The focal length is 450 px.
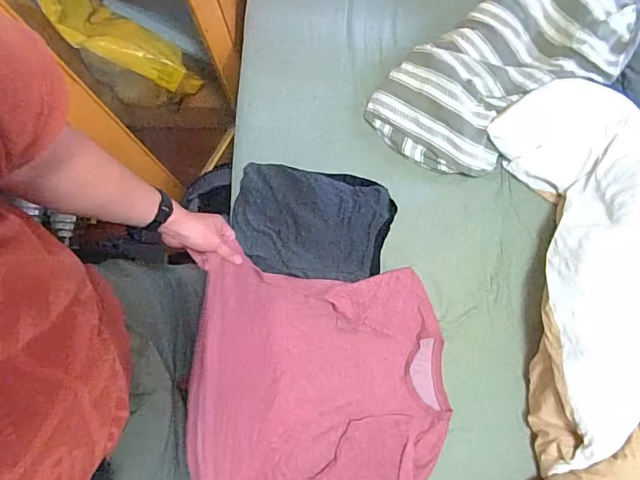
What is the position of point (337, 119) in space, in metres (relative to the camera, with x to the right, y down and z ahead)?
(0.047, -0.310, 1.183)

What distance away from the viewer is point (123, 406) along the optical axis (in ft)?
1.57

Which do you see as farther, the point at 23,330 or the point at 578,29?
the point at 578,29

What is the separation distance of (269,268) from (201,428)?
0.38m

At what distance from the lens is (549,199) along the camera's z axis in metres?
1.10

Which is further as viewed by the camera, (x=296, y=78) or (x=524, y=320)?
(x=296, y=78)

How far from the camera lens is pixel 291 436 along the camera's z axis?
0.96 metres

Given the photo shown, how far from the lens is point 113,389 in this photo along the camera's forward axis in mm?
449

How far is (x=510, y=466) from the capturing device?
956 mm

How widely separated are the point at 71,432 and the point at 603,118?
1.11 metres

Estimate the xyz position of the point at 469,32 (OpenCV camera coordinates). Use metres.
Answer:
(0.357, -0.493, 1.094)

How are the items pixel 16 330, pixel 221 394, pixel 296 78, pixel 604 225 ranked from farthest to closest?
pixel 296 78
pixel 604 225
pixel 221 394
pixel 16 330

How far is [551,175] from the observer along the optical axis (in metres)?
1.07

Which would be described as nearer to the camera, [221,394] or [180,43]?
[221,394]

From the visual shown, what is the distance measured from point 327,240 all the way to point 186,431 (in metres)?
0.49

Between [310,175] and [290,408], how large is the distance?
533mm

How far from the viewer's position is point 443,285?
105.0cm

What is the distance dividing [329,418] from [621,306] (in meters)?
0.62

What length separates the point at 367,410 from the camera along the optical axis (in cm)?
98.0

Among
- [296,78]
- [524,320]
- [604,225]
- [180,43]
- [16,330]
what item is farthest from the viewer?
[180,43]

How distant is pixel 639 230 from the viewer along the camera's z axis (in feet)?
2.78

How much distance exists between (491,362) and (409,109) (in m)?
0.62

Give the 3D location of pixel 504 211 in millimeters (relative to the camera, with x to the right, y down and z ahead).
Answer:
(448, -67, 1089)
